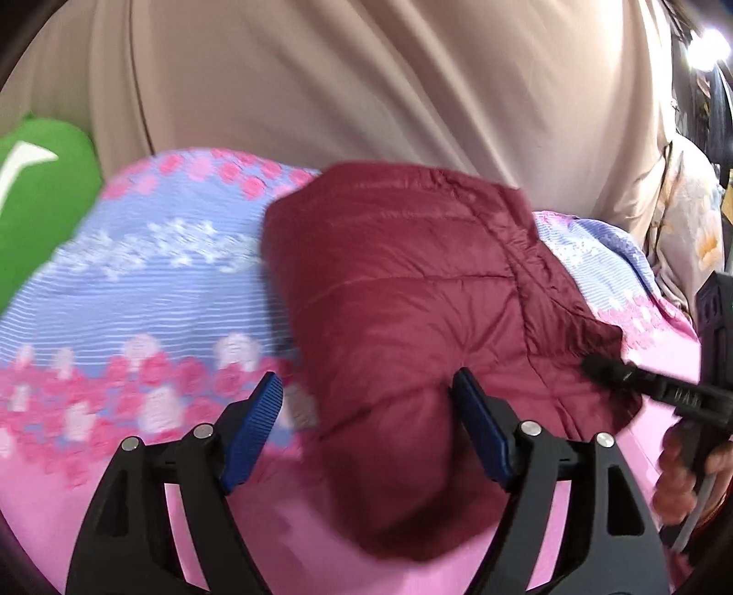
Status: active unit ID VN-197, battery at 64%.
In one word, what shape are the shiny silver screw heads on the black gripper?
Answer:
Round
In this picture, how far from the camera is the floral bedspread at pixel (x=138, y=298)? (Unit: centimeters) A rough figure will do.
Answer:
21
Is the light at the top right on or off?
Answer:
On
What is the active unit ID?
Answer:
The active unit ID is VN-197.
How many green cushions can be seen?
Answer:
One
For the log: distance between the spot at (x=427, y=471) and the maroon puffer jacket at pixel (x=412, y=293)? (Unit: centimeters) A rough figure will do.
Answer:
9
